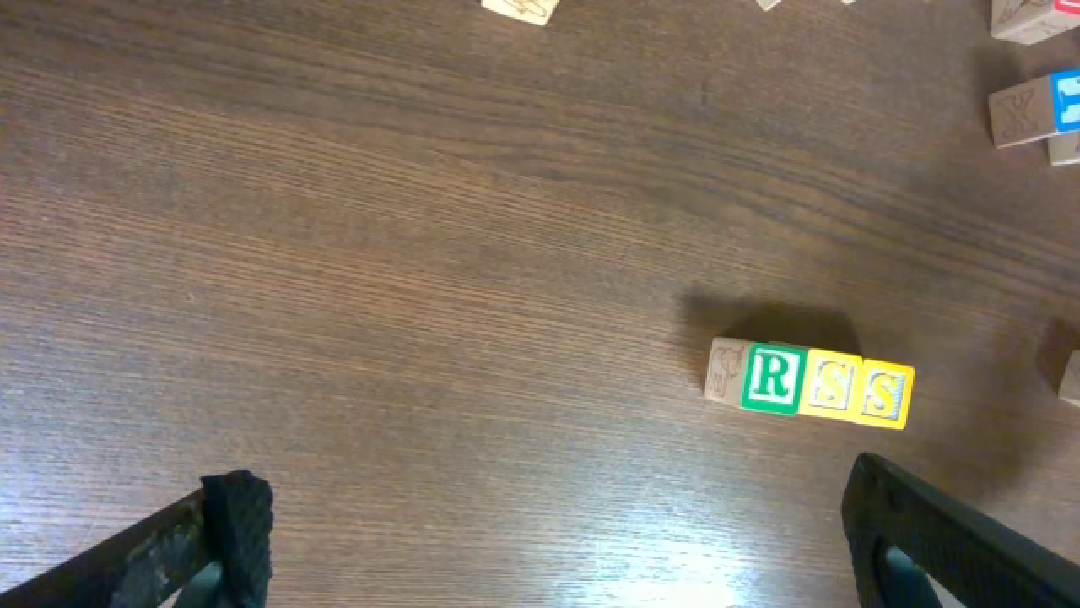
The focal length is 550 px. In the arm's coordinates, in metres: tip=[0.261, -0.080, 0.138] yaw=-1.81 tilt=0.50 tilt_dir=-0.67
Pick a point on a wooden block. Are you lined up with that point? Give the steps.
Wooden block: pixel (729, 355)
Spot straight below the gripper: (461, 379)
Error right in the image ≈ 0.120 m
Error up in the image ≈ 0.011 m
Image right, in the arm's axes = (cos(yaw), sin(yaw)) = (cos(-1.81), sin(-1.81)) = (-0.237, -0.972)
Image up, in the arm's axes = (-sin(yaw), cos(yaw)) = (0.972, -0.237)
Move = error right * image right + error up * image up = 0.120 * (-0.237, -0.972) + 0.011 * (0.972, -0.237) = (-0.018, -0.119) m
New position = tip + move = (0.261, -0.080) + (-0.018, -0.119) = (0.243, -0.199) m
Length of the move = sqrt((-0.018)^2 + (-0.119)^2) = 0.120 m
Lined up (within 0.02 m)? 0.120 >= 0.02, so no
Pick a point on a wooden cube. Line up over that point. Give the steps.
Wooden cube: pixel (1036, 107)
Spot straight below the gripper: (461, 379)
Error right in the image ≈ 0.294 m
Error up in the image ≈ 0.140 m
Image right, in the arm's axes = (cos(yaw), sin(yaw)) = (cos(-1.81), sin(-1.81)) = (-0.237, -0.972)
Image up, in the arm's axes = (-sin(yaw), cos(yaw)) = (0.972, -0.237)
Move = error right * image right + error up * image up = 0.294 * (-0.237, -0.972) + 0.140 * (0.972, -0.237) = (0.066, -0.319) m
New position = tip + move = (0.261, -0.080) + (0.066, -0.319) = (0.327, -0.399) m
Length of the move = sqrt(0.066^2 + (-0.319)^2) = 0.326 m
Lined up before the move (within 0.02 m)? 0.326 >= 0.02, so no
